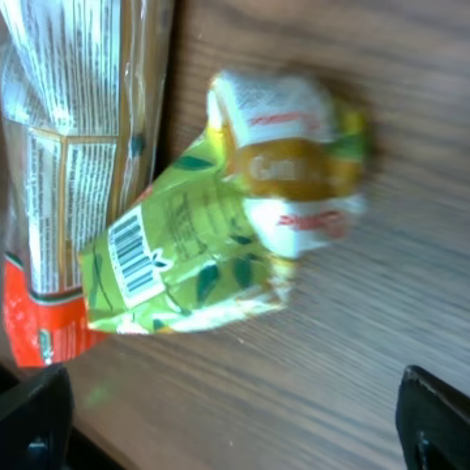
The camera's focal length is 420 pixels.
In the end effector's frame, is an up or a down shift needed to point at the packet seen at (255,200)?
up

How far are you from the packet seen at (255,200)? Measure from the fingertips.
0.047 m

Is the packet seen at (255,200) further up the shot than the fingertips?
yes

